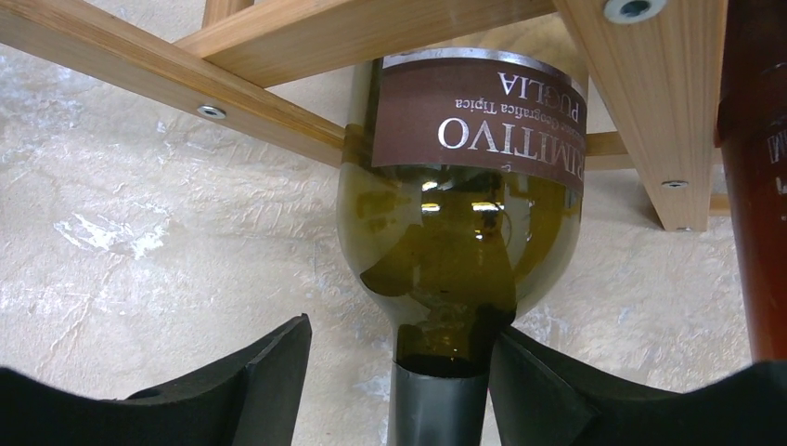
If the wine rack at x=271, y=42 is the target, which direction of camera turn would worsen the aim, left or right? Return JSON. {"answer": "right"}
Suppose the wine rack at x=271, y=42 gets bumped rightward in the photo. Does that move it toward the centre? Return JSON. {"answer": "yes"}
